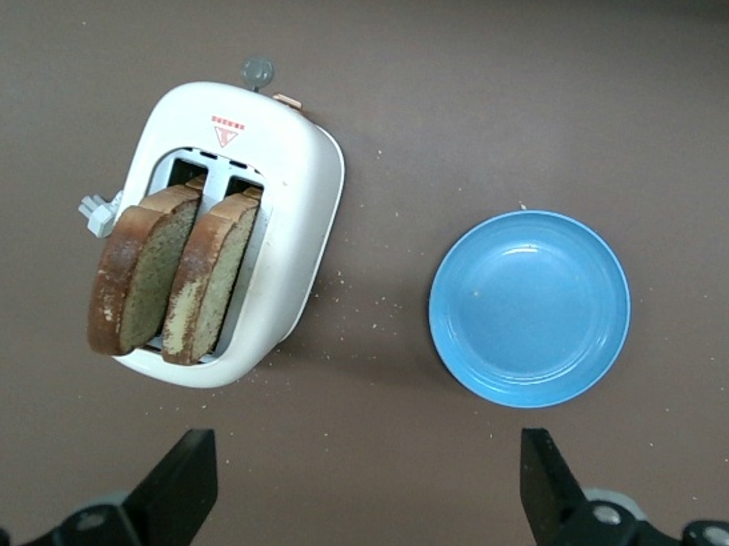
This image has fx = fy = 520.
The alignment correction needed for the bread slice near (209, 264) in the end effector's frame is 3.9 inches to the left and 1.5 inches up.
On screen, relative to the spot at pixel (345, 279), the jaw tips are lower.
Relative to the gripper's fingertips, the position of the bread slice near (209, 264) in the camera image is higher.
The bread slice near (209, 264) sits 6.7 inches from the gripper's fingertips.
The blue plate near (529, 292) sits 15.2 inches from the gripper's fingertips.
